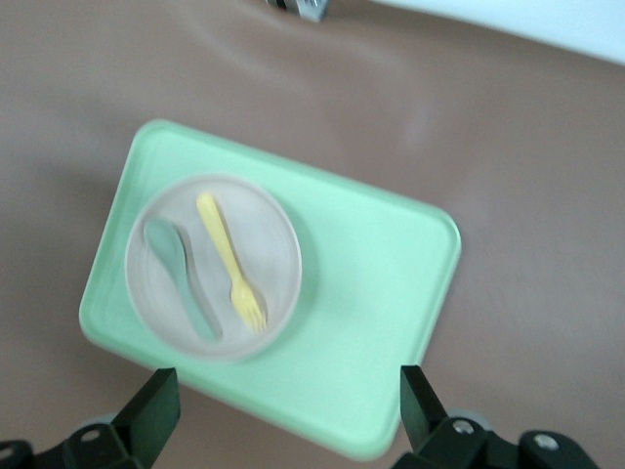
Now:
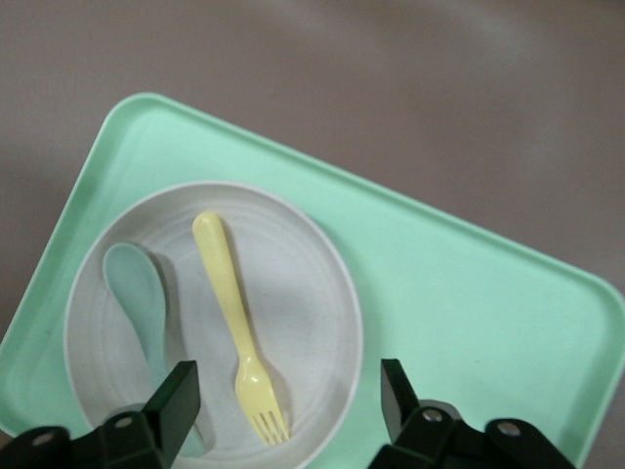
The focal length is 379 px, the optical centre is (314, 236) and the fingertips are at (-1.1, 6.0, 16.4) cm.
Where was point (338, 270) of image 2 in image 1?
[285, 222]
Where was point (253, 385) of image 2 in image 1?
[242, 297]
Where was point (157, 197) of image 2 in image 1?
[172, 188]
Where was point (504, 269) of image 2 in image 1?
[387, 211]
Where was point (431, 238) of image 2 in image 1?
[342, 197]
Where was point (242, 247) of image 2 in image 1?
[228, 214]
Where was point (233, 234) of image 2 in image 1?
[221, 206]
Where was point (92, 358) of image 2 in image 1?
[143, 291]
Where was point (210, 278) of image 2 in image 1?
[210, 235]
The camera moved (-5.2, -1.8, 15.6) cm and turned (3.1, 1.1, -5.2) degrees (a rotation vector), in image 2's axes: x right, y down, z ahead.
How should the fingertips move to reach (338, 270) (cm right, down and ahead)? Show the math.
Same point in image 1: (285, 222)
Lens distortion: small
Without the rotation = (285, 222) rotated by (-3.1, -1.1, 5.2) degrees = (278, 240)
Shift in x = 278 - 338 = -60 px
Pixels from centre = 278 - 314 = -36 px
Depth = (focal length * move right - pixels from centre * move ahead) / shift = (379 * (-5.2) - (-36) * 15.6) / (-60) = (-1970.8 - (-561.6)) / (-60) = -1409.2 / (-60) = 23.5 cm
Right of the camera = (x - centre x) * depth / focal length = (338 - 314) * 23.5 / 379 = 1.5 cm
Down from the camera = (y - centre y) * depth / focal length = (270 - 236) * 23.5 / 379 = 2.1 cm
From the fingertips = (right, down, depth) - fingertips = (1.5, 2.1, 23.5) - (-1.1, 6.0, 16.4) = (2.6, -3.9, 7.1) cm
Between the fingers? no
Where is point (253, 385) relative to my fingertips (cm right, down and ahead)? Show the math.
Same point in image 1: (242, 297)
Lens distortion: small
Without the rotation = (242, 297) rotated by (-3.1, -1.1, 5.2) degrees = (227, 311)
Shift in y = 311 - 385 = -74 px
Pixels from centre = 311 - 236 = 75 px
Depth = (focal length * move down - pixels from centre * move ahead) / shift = (379 * (-1.8) - 75 * 15.6) / (-74) = (-682.2 - 1170) / (-74) = -1852.2 / (-74) = 25.0 cm
Right of the camera = (x - centre x) * depth / focal length = (253 - 314) * 25.0 / 379 = -4.0 cm
Down from the camera = (y - centre y) * depth / focal length = (385 - 236) * 25.0 / 379 = 9.8 cm
From the fingertips = (right, down, depth) - fingertips = (-4.0, 9.8, 25.0) - (-1.1, 6.0, 16.4) = (-2.9, 3.8, 8.6) cm
Between the fingers? no
